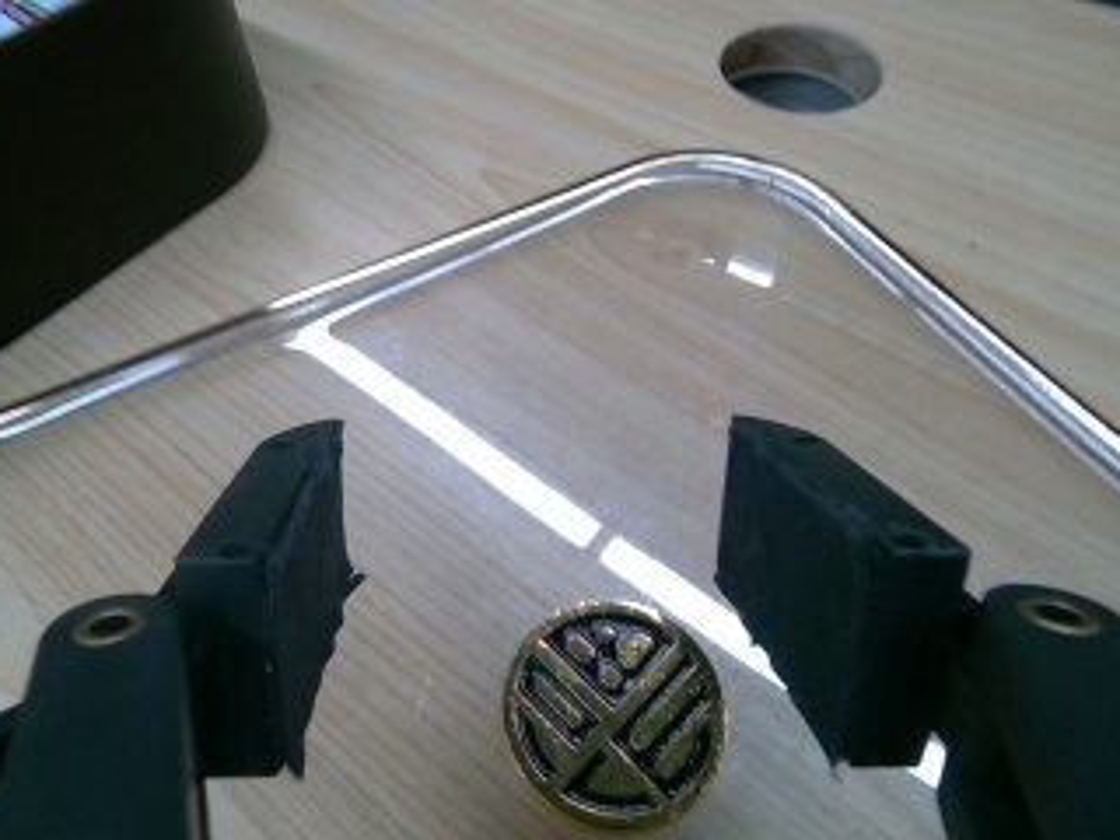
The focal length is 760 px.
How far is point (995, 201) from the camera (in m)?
0.205
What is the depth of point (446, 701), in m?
0.141
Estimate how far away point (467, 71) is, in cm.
25.4
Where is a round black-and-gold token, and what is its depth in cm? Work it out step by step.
Location: (614, 701)
Edge pixels: (539, 791), (690, 640)
Span in the image = sqrt((690 - 539)**2 + (791 - 640)**2) = 214 px
Physical span ~ 3.1 cm
Depth = focal length * physical span / span in the image = 760 * 3.1 / 214 = 11.0 cm
